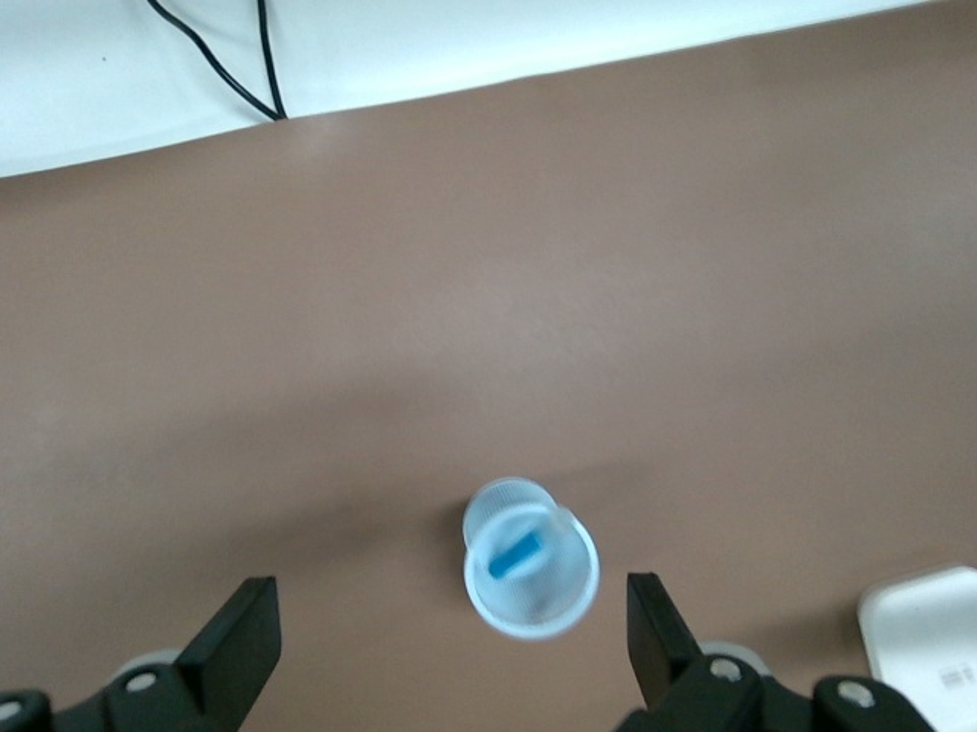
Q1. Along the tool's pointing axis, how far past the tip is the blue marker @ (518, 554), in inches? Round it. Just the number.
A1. 10

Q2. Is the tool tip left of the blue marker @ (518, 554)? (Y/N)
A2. Y

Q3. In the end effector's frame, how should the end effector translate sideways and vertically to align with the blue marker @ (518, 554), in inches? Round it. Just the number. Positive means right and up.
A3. (1, -4)

